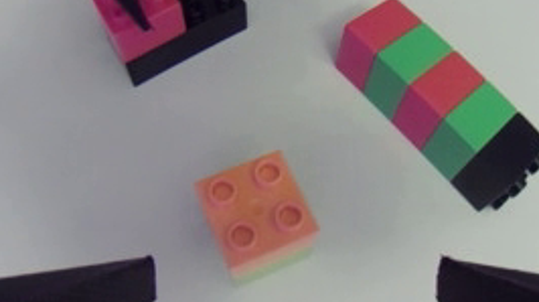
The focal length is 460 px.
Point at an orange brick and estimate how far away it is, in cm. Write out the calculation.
Location: (258, 211)
Endpoints: (213, 232), (302, 194)
Apparent size = √((302 - 213)² + (232 - 194)²) = 97 px
Real size ≈ 3.1 cm
Depth = focal length × real size / apparent size = 460 × 3.1 / 97 = 14.7 cm
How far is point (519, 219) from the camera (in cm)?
19.1
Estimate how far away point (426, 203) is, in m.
0.192
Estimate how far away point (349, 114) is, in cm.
20.7
